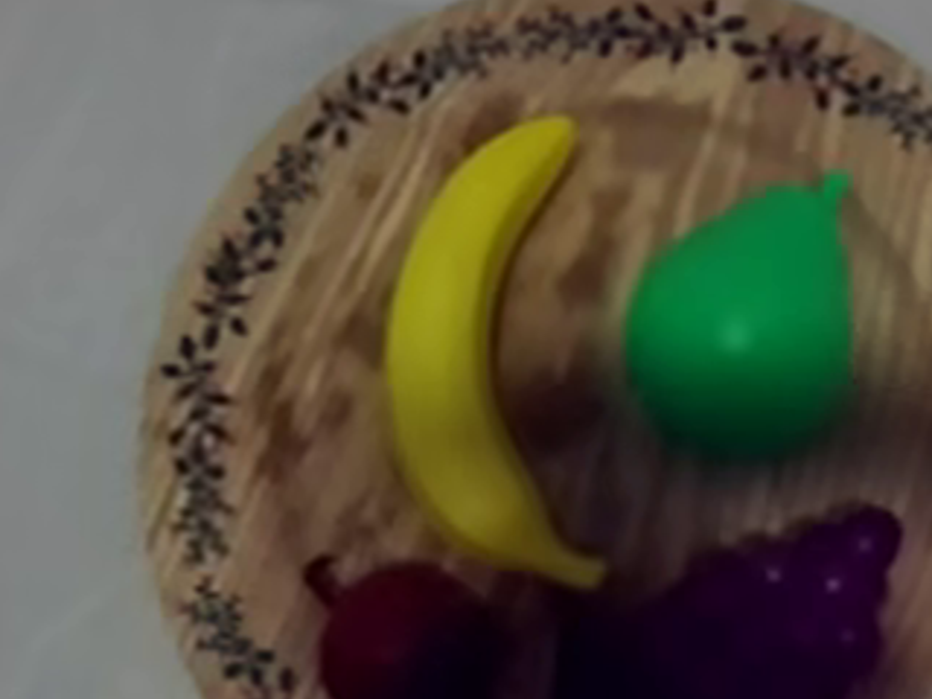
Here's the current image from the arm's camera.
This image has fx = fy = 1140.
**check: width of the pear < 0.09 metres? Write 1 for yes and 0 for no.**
1

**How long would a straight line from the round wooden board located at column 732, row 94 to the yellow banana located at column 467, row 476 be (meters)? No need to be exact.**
0.15

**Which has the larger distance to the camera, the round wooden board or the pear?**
round wooden board

